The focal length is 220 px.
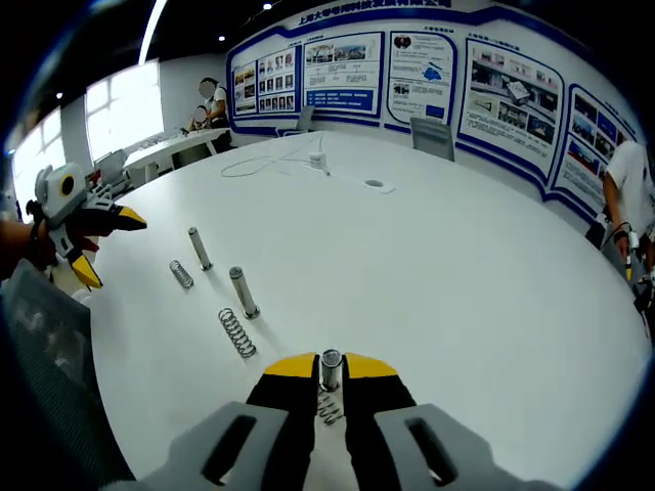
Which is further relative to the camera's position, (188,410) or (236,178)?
(236,178)

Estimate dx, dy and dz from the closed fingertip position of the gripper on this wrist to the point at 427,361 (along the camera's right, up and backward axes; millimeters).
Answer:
(81, -35, -36)

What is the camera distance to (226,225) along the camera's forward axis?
320 mm

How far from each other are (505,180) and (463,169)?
4.175ft

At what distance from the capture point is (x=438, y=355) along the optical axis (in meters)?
0.166

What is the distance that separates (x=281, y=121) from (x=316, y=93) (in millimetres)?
842

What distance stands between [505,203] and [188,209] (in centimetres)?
82.0

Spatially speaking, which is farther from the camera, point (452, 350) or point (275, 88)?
point (275, 88)

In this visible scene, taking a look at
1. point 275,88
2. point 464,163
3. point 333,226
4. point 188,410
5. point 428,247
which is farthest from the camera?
point 275,88

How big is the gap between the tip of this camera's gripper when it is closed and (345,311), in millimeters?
81

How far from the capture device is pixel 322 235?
303mm

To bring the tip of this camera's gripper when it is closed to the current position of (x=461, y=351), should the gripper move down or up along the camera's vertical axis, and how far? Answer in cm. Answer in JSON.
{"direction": "down", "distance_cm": 3.3}

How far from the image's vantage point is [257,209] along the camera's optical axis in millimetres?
360

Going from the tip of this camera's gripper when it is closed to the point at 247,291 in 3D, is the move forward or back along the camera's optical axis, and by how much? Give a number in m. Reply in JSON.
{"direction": "forward", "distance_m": 0.050}

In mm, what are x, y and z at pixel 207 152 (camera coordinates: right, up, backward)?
(-1565, 1265, -2181)

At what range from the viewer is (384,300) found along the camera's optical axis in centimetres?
21.8

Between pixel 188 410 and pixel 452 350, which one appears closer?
pixel 188 410

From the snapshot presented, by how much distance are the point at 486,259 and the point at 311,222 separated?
0.283 metres

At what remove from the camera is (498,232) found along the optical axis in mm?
340

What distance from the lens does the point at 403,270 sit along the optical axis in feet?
0.828

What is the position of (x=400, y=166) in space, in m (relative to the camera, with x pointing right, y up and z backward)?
(0.213, 0.269, -0.605)

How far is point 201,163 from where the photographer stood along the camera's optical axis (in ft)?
2.144

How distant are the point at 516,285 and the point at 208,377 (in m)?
0.392

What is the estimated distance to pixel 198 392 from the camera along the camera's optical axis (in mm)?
128

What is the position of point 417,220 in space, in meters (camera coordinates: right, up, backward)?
(0.147, 0.057, -0.349)

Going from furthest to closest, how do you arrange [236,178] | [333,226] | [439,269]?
[236,178] > [333,226] > [439,269]

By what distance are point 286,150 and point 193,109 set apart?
420.0cm
